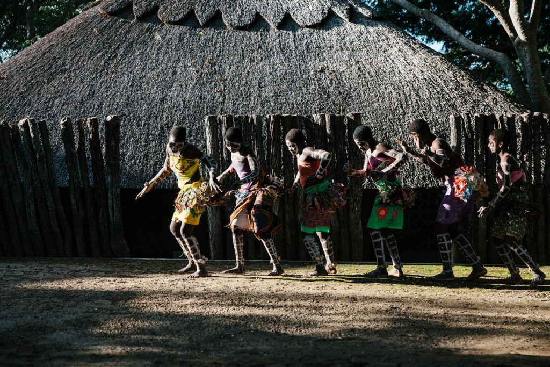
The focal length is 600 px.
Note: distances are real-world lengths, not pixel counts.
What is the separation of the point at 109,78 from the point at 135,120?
1.15m

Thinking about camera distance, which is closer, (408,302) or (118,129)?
(408,302)

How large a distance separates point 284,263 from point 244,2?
209 inches

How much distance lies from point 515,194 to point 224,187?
334 cm

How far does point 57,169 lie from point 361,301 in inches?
199

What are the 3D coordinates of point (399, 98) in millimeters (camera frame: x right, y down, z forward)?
(1799, -1222, 8641)

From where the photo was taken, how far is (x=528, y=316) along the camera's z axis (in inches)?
187

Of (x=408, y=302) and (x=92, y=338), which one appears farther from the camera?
(x=408, y=302)

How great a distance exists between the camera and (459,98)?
8727 mm

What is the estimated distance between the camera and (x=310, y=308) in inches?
193

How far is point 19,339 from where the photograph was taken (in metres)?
4.08

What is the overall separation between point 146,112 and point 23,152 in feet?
5.93

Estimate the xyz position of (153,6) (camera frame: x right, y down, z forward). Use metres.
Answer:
(-2.13, -3.10, 10.50)

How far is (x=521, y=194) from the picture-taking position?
5.93m

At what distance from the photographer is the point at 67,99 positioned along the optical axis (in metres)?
9.09

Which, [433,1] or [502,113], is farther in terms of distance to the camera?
[433,1]

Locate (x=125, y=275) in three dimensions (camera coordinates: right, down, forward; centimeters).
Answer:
(-160, 98, 640)

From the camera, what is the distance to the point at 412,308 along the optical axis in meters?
4.92

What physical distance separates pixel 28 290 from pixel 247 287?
79.0 inches

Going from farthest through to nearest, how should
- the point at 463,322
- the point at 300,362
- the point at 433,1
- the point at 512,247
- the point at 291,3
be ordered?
the point at 433,1 > the point at 291,3 > the point at 512,247 > the point at 463,322 > the point at 300,362

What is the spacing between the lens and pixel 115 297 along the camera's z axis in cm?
523

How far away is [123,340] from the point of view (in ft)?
13.2

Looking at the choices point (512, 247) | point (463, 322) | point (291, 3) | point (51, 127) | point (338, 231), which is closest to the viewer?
point (463, 322)
